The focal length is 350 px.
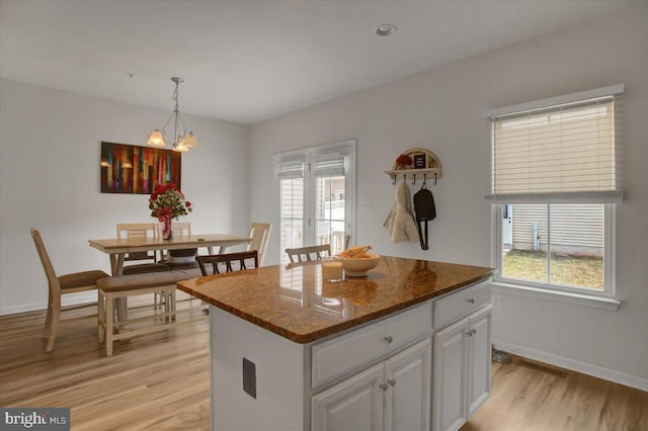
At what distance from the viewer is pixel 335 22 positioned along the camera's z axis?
8.53ft

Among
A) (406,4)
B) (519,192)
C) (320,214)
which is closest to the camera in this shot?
(406,4)

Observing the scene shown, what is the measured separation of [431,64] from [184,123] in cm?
357

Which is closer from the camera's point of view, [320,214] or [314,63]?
[314,63]

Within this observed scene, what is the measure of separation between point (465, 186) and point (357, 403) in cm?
251

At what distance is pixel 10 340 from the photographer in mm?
3100

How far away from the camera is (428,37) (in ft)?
9.26

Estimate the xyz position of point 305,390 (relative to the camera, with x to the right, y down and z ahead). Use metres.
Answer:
(-0.06, 0.52, 1.03)

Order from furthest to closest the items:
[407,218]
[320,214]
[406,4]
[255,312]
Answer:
[320,214]
[407,218]
[406,4]
[255,312]

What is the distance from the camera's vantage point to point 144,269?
3602 millimetres

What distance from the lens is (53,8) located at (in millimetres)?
2455

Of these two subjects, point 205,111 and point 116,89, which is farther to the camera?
point 205,111

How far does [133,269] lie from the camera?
3.57 metres

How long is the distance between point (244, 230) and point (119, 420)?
158 inches

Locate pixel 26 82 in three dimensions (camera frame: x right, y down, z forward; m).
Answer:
(-3.33, -1.49, 3.89)

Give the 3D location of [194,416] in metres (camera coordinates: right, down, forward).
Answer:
(-0.75, 1.17, 2.02)

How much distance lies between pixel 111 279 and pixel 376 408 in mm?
2586

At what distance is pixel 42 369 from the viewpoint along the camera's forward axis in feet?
8.39

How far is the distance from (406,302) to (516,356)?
217cm

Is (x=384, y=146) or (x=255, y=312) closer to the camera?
(x=255, y=312)

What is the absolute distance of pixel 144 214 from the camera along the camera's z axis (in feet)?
15.7

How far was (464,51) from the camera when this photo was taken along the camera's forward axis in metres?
3.06

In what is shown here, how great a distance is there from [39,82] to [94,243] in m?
2.15
